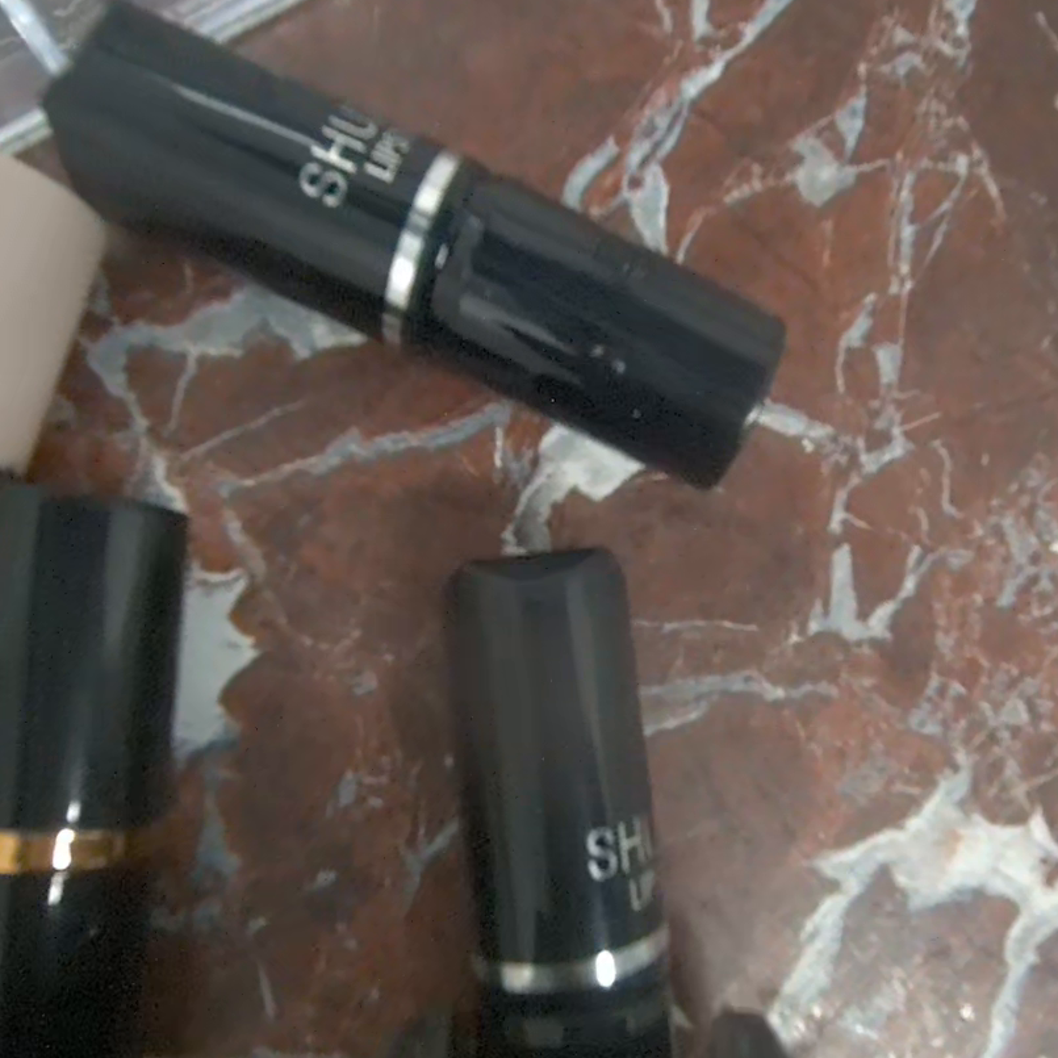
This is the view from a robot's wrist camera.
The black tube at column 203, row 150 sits 0.086 m from the camera.
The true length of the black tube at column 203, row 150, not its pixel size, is 0.076 m.
